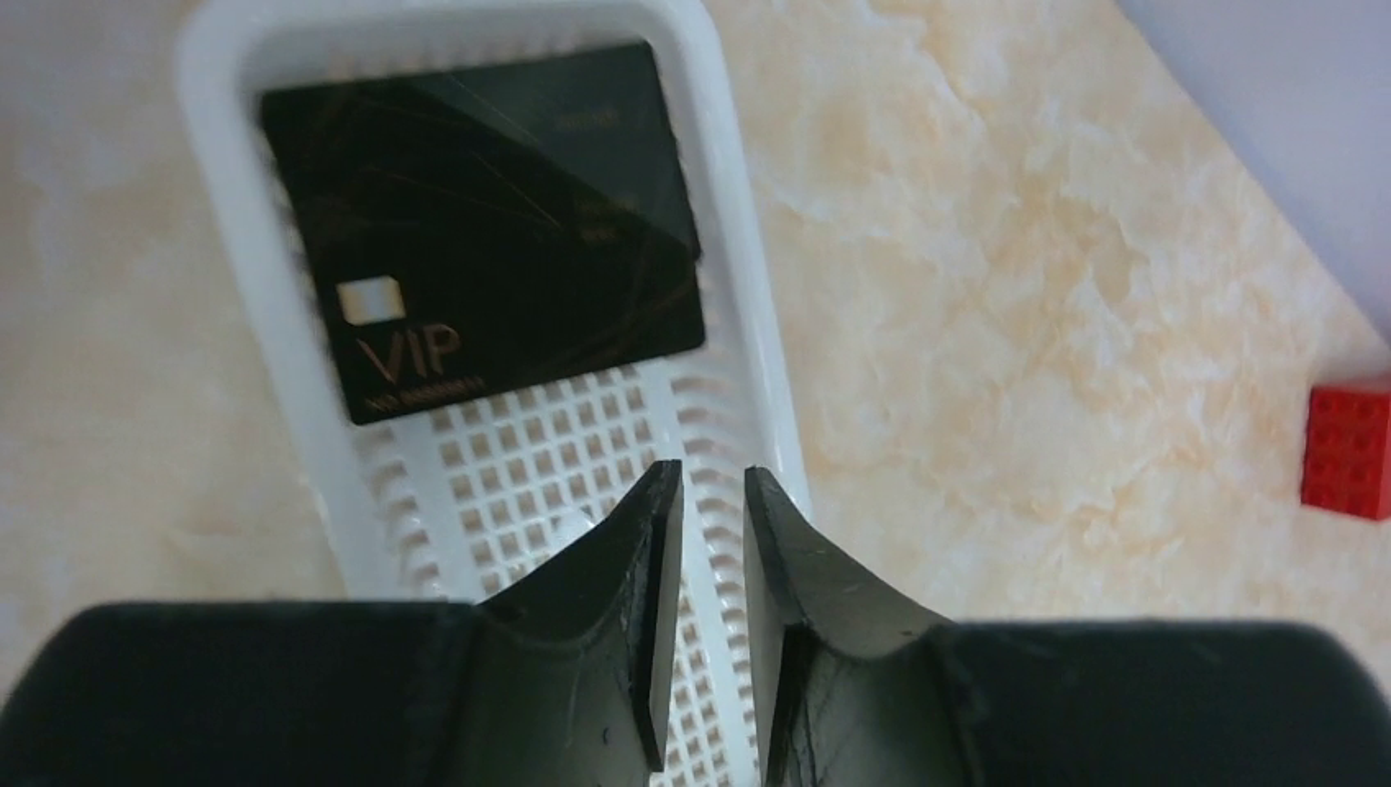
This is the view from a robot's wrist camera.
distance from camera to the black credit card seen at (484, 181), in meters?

0.156m

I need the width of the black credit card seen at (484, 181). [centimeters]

8.5cm

